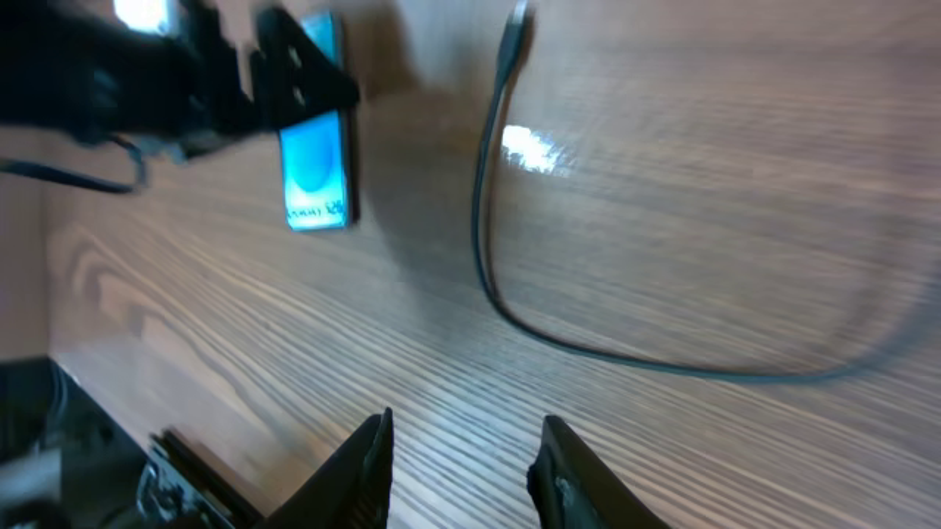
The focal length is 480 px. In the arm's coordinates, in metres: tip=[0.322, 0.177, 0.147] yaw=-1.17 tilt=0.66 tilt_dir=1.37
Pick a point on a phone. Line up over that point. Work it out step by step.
Phone: at (315, 140)
Where the gripper would land: (645, 318)
Error right in the picture ≈ -0.219 m
Error up in the picture ≈ 0.100 m
Picture right, in the arm's axes = (cos(yaw), sin(yaw)) = (cos(-1.17), sin(-1.17)) = (0.390, -0.921)
Picture up, in the arm's axes = (-sin(yaw), cos(yaw)) = (0.921, 0.390)
Move = error right × picture right + error up × picture up = -0.219 × (0.390, -0.921) + 0.100 × (0.921, 0.390) = (0.007, 0.241) m
Goal = tip + move = (0.322, 0.177) + (0.007, 0.241) = (0.329, 0.418) m
Distance to move = √(0.007² + 0.241²) = 0.241 m
Lined up before the move (within 0.02 m)? 0.241 ≥ 0.02, so no
